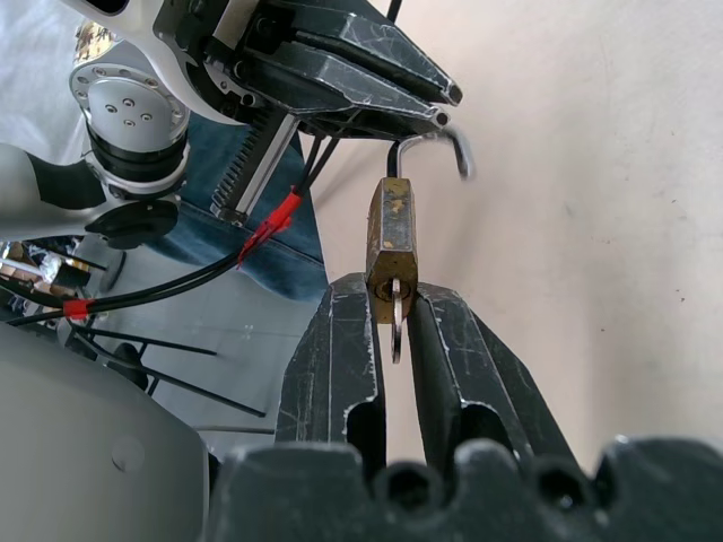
What's the depth to point [383, 255]?
[A] 14.3 centimeters
[B] 9.0 centimeters
[C] 5.6 centimeters
[D] 3.5 centimeters
B
Of point [54, 394] and the brass padlock located at [391, 232], which is a longer way from the camera?
[A] the brass padlock located at [391, 232]
[B] point [54, 394]
B
Check: point [572, 324] nearer than 30 centimeters to camera?
[A] Yes
[B] No
A
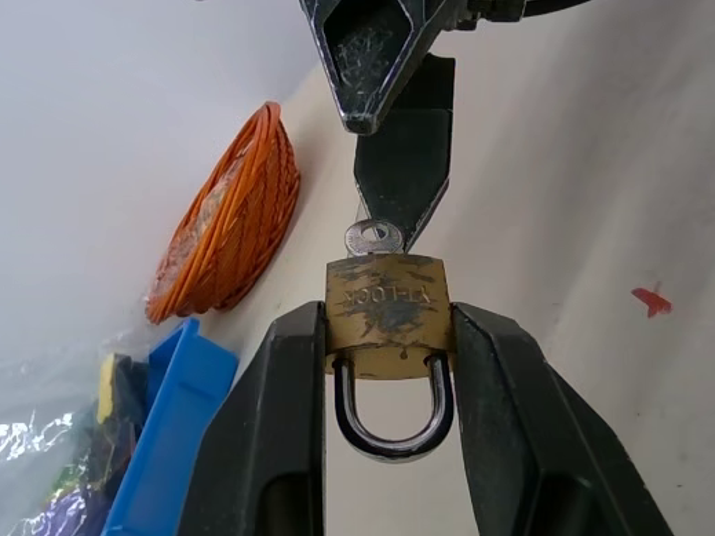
What's the depth to the brass padlock located at [389, 316]?
[A] 18.5 centimeters
[B] 9.3 centimeters
B
Of point [657, 98] and the key located at [371, 236], which is a longer way from the camera?
[A] the key located at [371, 236]
[B] point [657, 98]
B
Check: point [234, 415] nearer than 4.1 centimeters to camera?
[A] No
[B] Yes
A
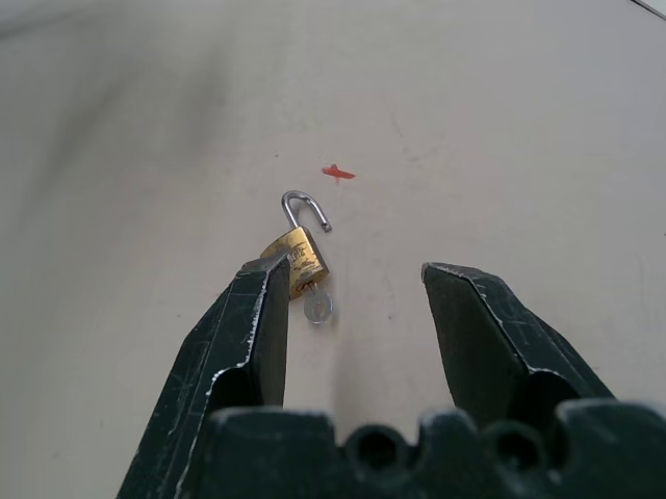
What's the depth to the brass padlock located at [298, 258]?
[A] 32.8 centimeters
[B] 23.3 centimeters
[C] 16.6 centimeters
[D] 11.8 centimeters
C
Of the key located at [316, 304] and point [313, 79], which is a longer way from the camera?
[A] the key located at [316, 304]
[B] point [313, 79]
B
Check: point [242, 55] nearer than 10 centimeters to camera?
[A] No
[B] Yes
A
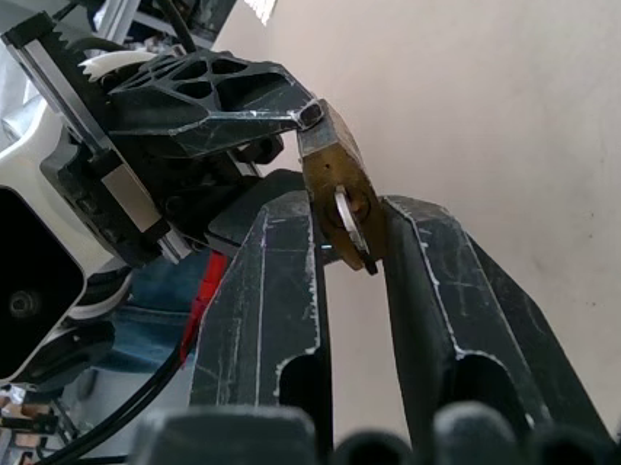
What's the depth to the very small metallic key located at [349, 218]?
[A] 10.0 centimeters
[B] 6.7 centimeters
A
Of point [101, 250] and point [447, 32], which is a longer way from the camera?
[A] point [101, 250]
[B] point [447, 32]
B
Check: point [453, 26] nearer than 10 centimeters to camera?
[A] No
[B] Yes
A
